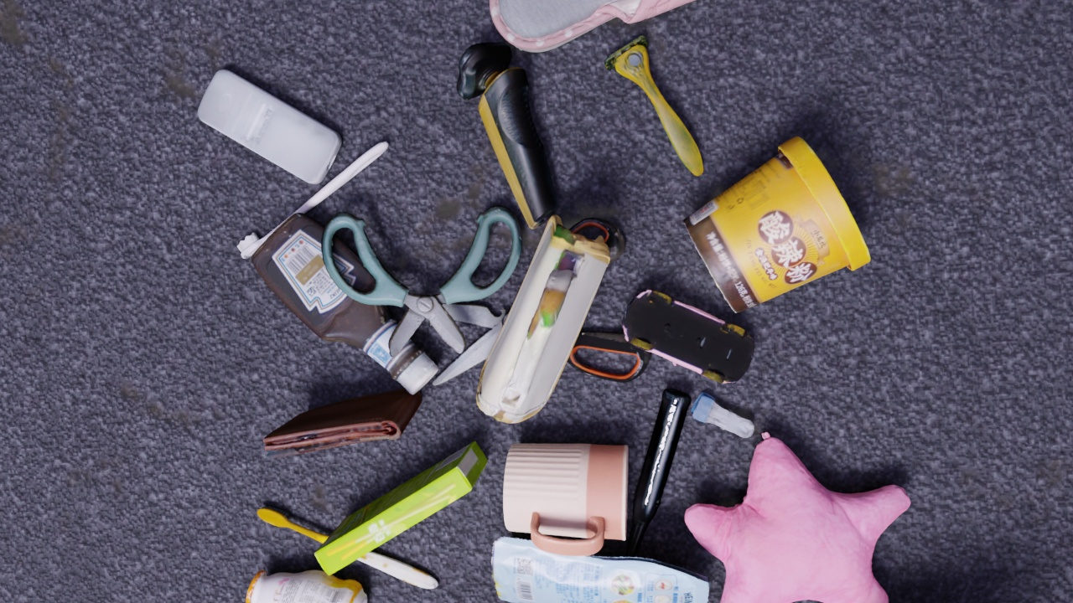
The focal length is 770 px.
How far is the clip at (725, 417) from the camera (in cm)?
70.1
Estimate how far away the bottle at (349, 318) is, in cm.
71.2
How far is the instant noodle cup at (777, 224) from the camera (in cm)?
64.0
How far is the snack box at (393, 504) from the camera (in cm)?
70.6
